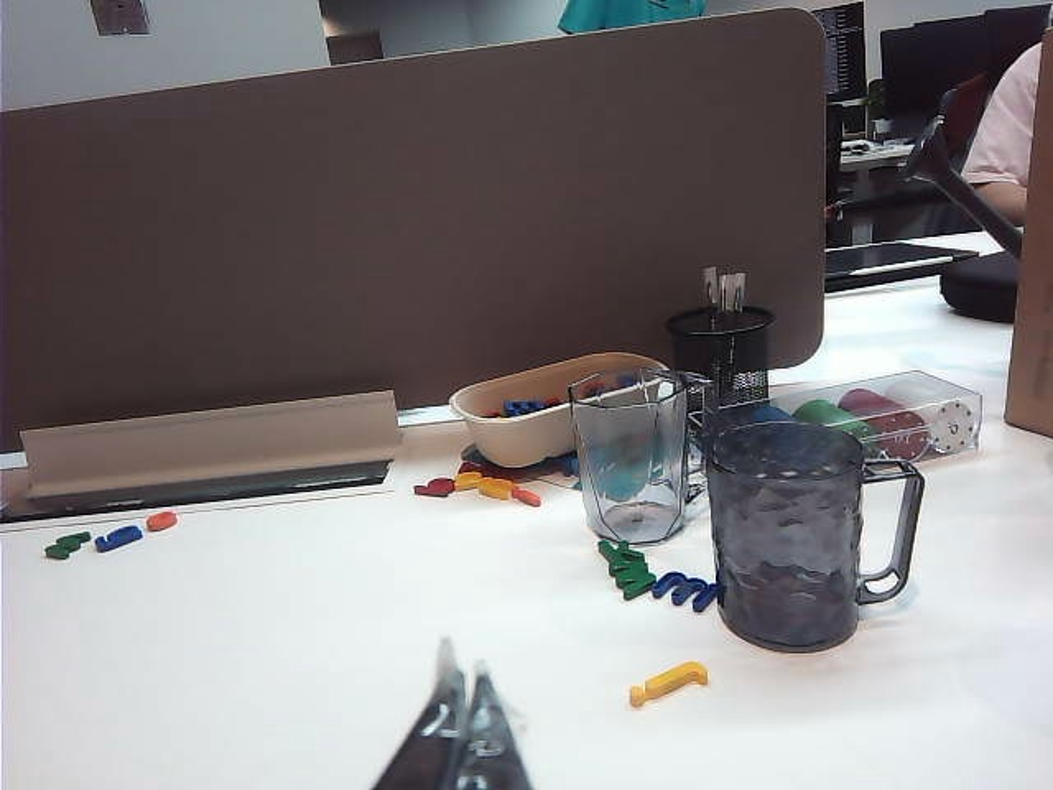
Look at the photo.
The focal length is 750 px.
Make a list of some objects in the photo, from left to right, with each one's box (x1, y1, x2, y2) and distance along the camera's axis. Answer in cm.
brown desk divider: [0, 10, 824, 449]; 69.3 cm
beige plastic bowl: [449, 352, 666, 467]; 59.2 cm
clear glass mug: [568, 369, 711, 545]; 47.1 cm
black mesh pen holder: [666, 306, 775, 407]; 62.6 cm
clear plastic box: [704, 370, 982, 461]; 55.2 cm
dark gray plastic mug: [707, 421, 923, 652]; 35.7 cm

